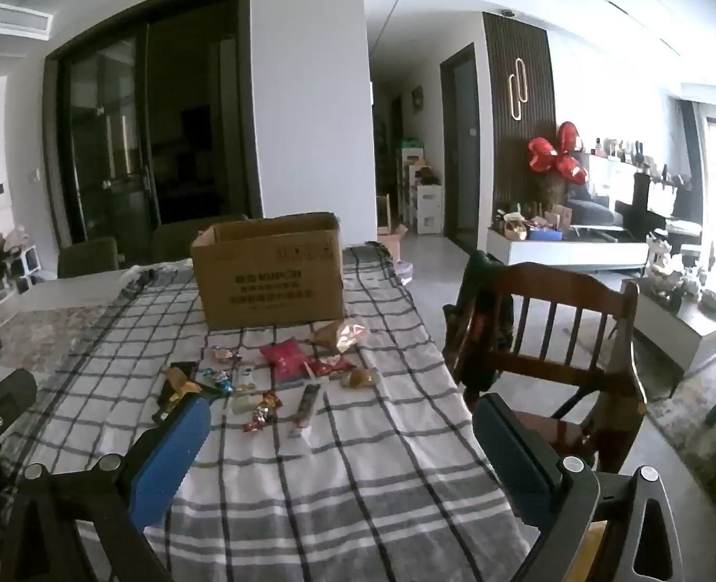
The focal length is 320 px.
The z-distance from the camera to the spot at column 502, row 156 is 89.5 inches.
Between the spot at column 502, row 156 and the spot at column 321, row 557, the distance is 108.2 inches.
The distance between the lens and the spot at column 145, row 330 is 19.7 inches.
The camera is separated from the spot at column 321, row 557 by 7.1 inches.
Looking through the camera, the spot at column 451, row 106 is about 118.3 inches away.
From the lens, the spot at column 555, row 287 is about 20.3 inches away.
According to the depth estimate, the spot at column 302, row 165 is 59.6 inches from the camera.
